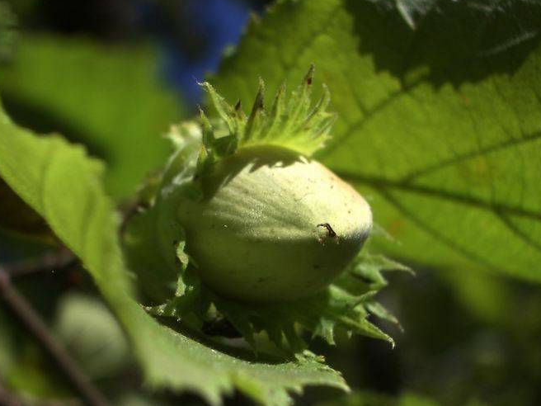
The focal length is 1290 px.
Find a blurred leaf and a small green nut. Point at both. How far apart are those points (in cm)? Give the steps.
Blurred leaf: pixel (100, 253), depth ~ 10.3 cm
Small green nut: pixel (273, 226), depth ~ 12.2 cm
Offset across the image ~ 1.4 cm
Depth offset = 12.2 - 10.3 = 1.9 cm
Straight-line distance = sqrt(offset across the image**2 + depth offset**2) = sqrt(1.4**2 + 1.9**2) = 2.4 cm
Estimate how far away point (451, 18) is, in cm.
13.6
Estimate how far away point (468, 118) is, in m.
0.138
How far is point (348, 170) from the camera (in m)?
0.153
